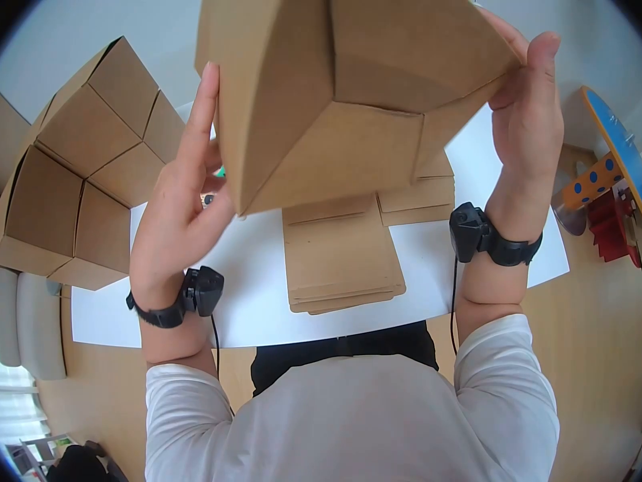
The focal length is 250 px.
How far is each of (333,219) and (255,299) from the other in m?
0.169

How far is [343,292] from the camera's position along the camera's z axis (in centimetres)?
34.1

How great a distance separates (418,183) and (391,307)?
0.207 meters

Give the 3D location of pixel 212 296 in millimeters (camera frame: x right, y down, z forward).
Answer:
(-114, 57, 236)

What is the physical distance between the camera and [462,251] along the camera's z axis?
9.15 inches

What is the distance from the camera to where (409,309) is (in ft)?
1.102

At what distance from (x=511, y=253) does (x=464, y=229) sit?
5.4cm

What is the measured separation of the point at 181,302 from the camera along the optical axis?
218 millimetres

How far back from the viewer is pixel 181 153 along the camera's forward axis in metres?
0.130

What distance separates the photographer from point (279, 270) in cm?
36.0

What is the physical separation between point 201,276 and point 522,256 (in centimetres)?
31.5

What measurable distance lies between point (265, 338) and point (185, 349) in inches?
4.69

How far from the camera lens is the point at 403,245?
0.363m

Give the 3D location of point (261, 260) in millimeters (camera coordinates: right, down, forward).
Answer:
(-90, 30, 368)

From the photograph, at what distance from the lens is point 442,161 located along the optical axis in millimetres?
380

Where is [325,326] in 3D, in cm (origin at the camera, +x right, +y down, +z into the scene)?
(0.6, 12.0, 33.3)

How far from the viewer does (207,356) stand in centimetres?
30.1
